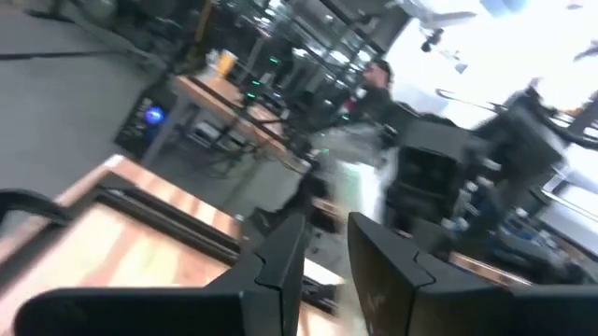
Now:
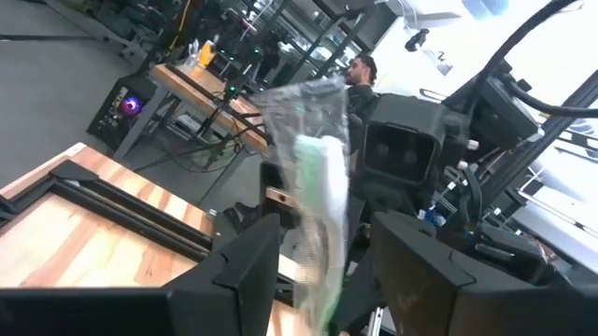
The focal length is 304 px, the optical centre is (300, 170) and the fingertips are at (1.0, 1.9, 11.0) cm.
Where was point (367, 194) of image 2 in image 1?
[400, 205]
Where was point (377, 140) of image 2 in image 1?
[410, 161]
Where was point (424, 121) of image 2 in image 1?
[450, 146]
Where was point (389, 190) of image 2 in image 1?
[419, 202]
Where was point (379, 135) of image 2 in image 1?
[411, 157]
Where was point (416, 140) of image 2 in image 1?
[442, 162]
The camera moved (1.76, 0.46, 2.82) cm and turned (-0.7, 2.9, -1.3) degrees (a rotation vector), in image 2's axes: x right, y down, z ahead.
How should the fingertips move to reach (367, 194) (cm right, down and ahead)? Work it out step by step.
Same point in image 1: (400, 205)
Lens distortion: small
Corrected for the turn = (400, 205) rotated by (0.7, -2.9, 1.3) degrees = (382, 203)
Shift in x = 382 - 367 = 15 px
Pixels from centre = 382 - 300 = 82 px
Depth = (focal length * move right - pixels from centre * move ahead) / shift = (304 * 1.76 - 82 * 2.82) / 15 = (535.04 - 231.24) / 15 = 303.8 / 15 = 20.3 cm
Right of the camera = (x - centre x) * depth / focal length = (367 - 300) * 20.3 / 304 = 4.5 cm
Down from the camera = (y - centre y) * depth / focal length = (194 - 170) * 20.3 / 304 = 1.6 cm
Offset = (right, down, depth) - fingertips = (4.5, 1.6, 20.3) - (1.0, 1.9, 11.0) = (3.5, -0.3, 9.3) cm
Would closing now pinch that exact spot? no
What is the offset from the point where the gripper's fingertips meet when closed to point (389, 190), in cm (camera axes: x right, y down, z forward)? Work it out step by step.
Same point in image 1: (419, 202)
Lens distortion: small
Corrected for the turn = (419, 202) rotated by (0.7, -2.9, 1.3) degrees = (401, 200)
Shift in x = 401 - 389 = 12 px
Pixels from centre = 401 - 300 = 101 px
Depth = (focal length * move right - pixels from centre * move ahead) / shift = (304 * 1.76 - 101 * 2.82) / 12 = (535.04 - 284.82) / 12 = 250.22 / 12 = 20.9 cm
Right of the camera = (x - centre x) * depth / focal length = (389 - 300) * 20.9 / 304 = 6.1 cm
Down from the camera = (y - centre y) * depth / focal length = (190 - 170) * 20.9 / 304 = 1.4 cm
Offset = (right, down, depth) - fingertips = (6.1, 1.4, 20.9) - (1.0, 1.9, 11.0) = (5.1, -0.5, 9.9) cm
Would closing now pinch that exact spot? no
